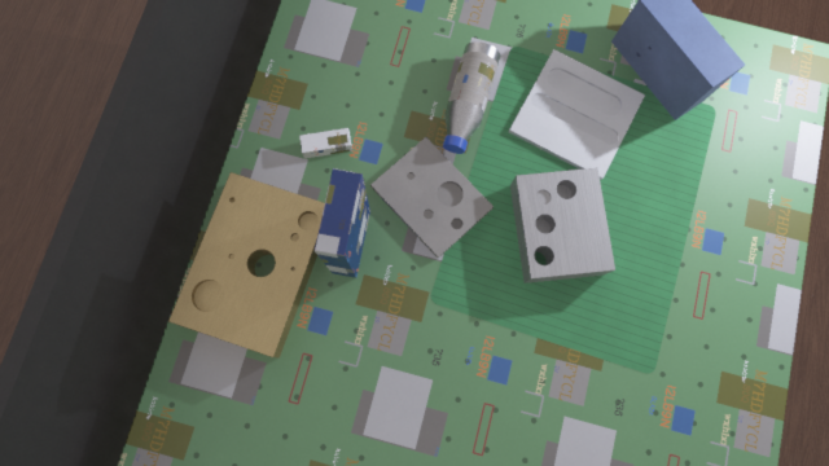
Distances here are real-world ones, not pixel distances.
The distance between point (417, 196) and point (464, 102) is 5.3 inches.
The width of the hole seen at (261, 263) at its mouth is 1.4 inches.
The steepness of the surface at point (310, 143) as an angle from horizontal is 0°.
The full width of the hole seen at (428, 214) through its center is 0.5 inches.
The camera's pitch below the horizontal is 78°.
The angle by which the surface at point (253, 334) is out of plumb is 90°.
